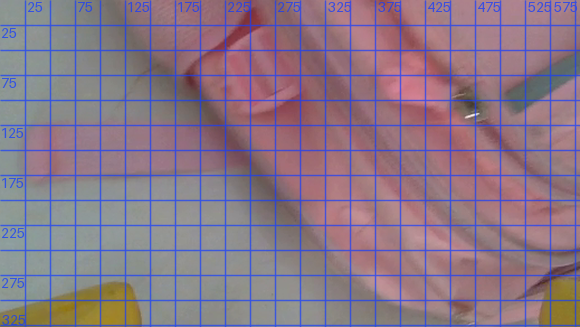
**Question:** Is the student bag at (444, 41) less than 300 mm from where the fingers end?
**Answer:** Yep

